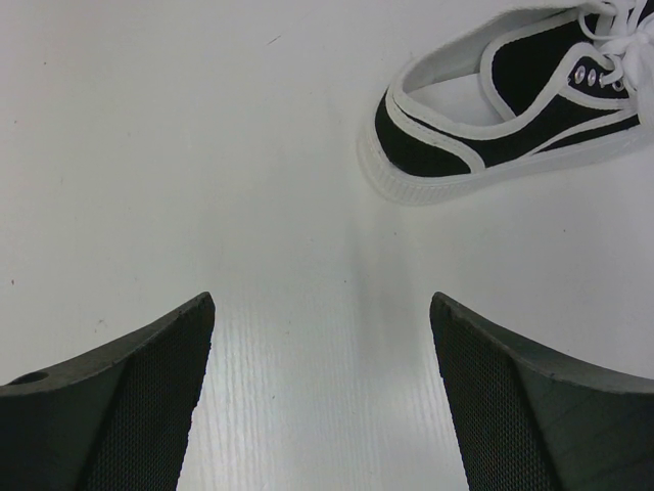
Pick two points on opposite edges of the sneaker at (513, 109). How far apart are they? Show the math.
Real size ≈ 10.2 cm
Edges: (491, 21), (530, 173)
Apparent size = √((530 - 491)² + (173 - 21)²) = 157 px
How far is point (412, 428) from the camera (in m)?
0.256
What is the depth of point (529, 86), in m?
0.233
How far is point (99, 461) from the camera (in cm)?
7.5
